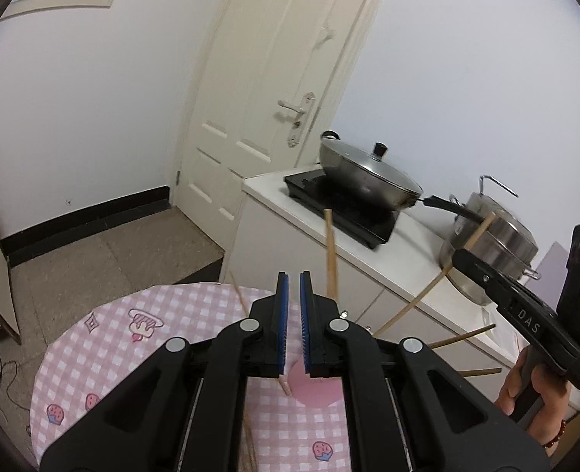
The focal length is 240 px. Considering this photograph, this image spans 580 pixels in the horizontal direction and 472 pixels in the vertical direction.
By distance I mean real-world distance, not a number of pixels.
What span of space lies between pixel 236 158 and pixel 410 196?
93.5cm

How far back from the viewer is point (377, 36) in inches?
24.93

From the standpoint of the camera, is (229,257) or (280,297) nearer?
(280,297)

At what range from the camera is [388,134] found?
0.77m

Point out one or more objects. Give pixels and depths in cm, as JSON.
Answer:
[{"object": "pink cup", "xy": [315, 386], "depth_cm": 23.7}, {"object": "pink checked cloth", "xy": [111, 352], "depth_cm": 21.2}]

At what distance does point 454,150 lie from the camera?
26.05 inches

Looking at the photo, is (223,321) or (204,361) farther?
(223,321)

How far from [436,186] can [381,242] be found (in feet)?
1.54

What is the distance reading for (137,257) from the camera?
114.1cm

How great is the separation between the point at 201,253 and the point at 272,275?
929 millimetres

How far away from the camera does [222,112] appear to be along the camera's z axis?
3.750ft

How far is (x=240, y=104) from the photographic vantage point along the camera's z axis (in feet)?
3.50

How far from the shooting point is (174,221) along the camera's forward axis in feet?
4.96

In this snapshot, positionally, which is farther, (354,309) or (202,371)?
(354,309)

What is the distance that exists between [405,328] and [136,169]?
1.63 metres

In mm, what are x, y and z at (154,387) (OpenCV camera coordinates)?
(-40, 46, 52)

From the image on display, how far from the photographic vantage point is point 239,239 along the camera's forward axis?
62.0 cm

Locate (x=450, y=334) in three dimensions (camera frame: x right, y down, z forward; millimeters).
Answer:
(344, 220, 400)
